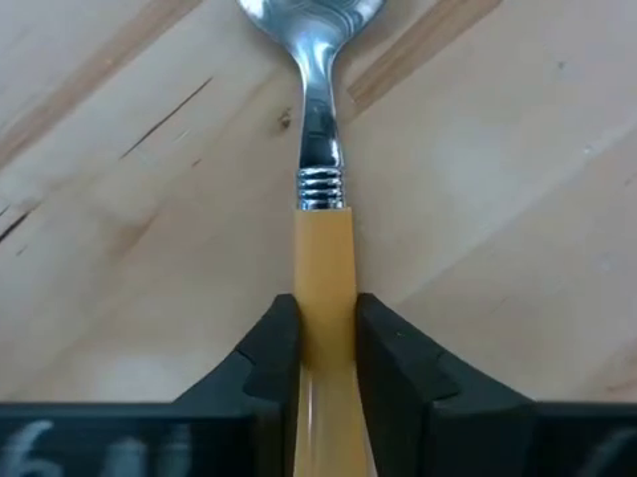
* **the spoon near <320, 199> camera distance (mm):** 84
* **Euclidean distance the spoon near <320, 199> to pixel <96, 57> (mm):** 50
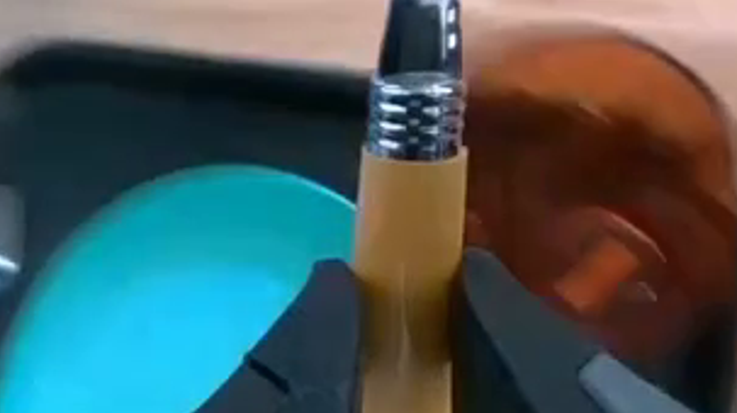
* **the spoon near <409, 61> camera distance (mm):** 97
* **Euclidean distance the spoon near <409, 61> to pixel <531, 241> (mm):** 277
